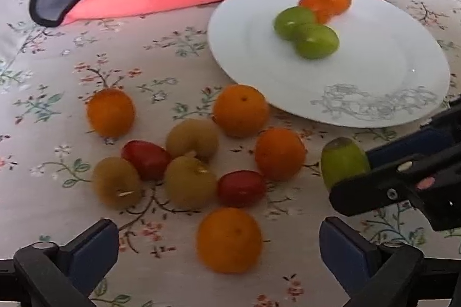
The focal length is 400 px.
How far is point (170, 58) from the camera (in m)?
0.309
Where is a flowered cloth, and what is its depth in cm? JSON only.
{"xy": [9, 60], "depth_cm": 30.7}
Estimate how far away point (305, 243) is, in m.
0.205
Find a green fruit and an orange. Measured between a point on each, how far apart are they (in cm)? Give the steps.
Green fruit: pixel (343, 162), depth ≈ 19.1 cm
Orange: pixel (229, 239), depth ≈ 18.2 cm
Gap in the image plane ≈ 6.7 cm
Depth gap = 19.1 - 18.2 = 0.9 cm
Total distance = √(gap in the image plane² + depth gap²) = √(6.7² + 0.9²) = 6.8 cm
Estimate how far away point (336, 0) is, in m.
0.341
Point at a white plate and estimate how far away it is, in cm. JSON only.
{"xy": [381, 66], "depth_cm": 30.6}
